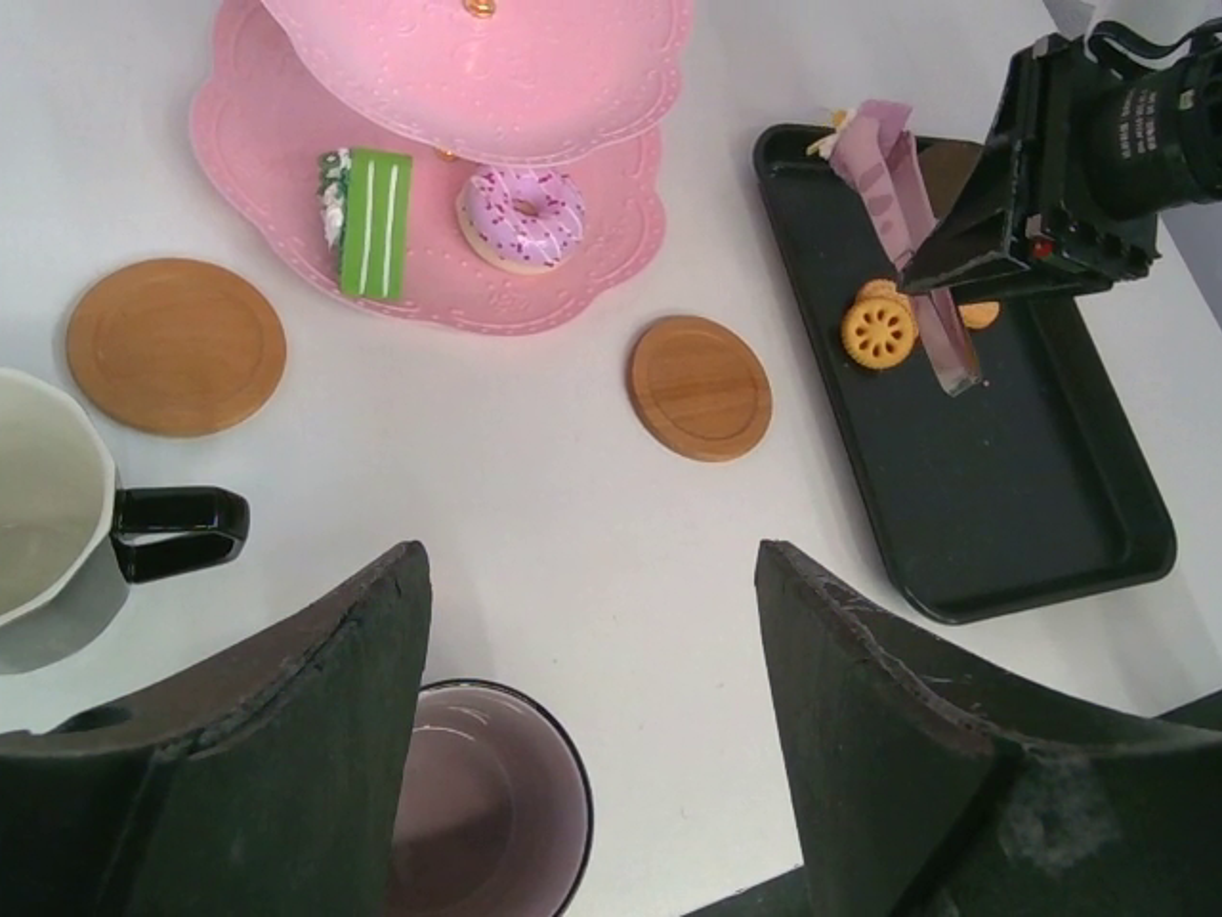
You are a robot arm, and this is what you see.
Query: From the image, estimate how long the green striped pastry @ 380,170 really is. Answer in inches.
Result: 2.7 inches.
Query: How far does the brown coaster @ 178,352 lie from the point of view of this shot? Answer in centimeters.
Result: 37.0 centimeters.
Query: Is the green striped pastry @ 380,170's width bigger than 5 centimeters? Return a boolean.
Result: False
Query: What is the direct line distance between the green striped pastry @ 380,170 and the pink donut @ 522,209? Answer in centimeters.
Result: 8.4 centimeters.
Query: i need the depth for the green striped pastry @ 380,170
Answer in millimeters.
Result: 390 millimeters.
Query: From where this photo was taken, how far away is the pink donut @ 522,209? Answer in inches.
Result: 17.6 inches.
